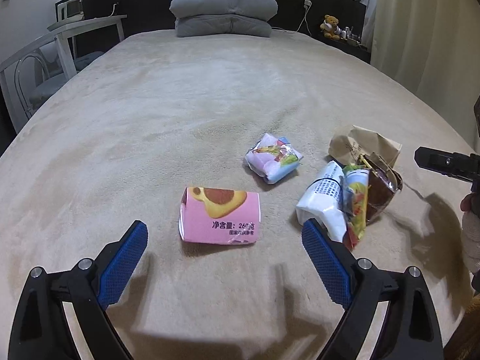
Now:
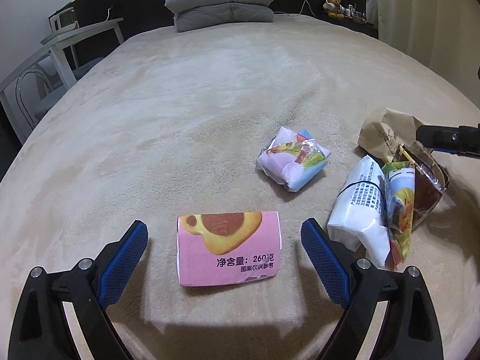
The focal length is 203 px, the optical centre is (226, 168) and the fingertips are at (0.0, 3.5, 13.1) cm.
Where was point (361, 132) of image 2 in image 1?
[331, 143]
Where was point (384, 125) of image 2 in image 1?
[350, 138]
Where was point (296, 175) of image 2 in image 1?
[274, 170]
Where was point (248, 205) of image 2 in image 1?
[236, 189]
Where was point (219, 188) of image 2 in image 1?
[213, 176]
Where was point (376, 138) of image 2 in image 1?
[343, 149]
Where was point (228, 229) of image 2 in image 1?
[222, 200]
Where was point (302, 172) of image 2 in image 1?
[279, 168]
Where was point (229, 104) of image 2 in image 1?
[224, 111]
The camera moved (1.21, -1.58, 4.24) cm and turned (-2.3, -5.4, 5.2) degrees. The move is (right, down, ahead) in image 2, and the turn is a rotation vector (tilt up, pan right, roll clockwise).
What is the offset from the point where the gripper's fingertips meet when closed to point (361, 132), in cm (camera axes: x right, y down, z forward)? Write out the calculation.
In image 1: (331, 143)
Lens distortion: too large to triangulate
Depth ≈ 15.9 cm
Right of the camera ≈ 12.9 cm
Down from the camera ≈ -3.4 cm
Offset = (right, down, depth) − fingertips = (12.9, -3.4, 15.9) − (0.0, 3.5, 13.1) = (12.9, -6.9, 2.8) cm
Would the fingertips close on that exact spot? no
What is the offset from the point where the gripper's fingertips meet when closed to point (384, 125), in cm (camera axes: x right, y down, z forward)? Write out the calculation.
In image 1: (350, 138)
Lens distortion: too large to triangulate
Depth ≈ 13.7 cm
Right of the camera ≈ 14.2 cm
Down from the camera ≈ -3.8 cm
Offset = (right, down, depth) − fingertips = (14.2, -3.8, 13.7) − (0.0, 3.5, 13.1) = (14.2, -7.3, 0.6) cm
Would the fingertips close on that exact spot? no
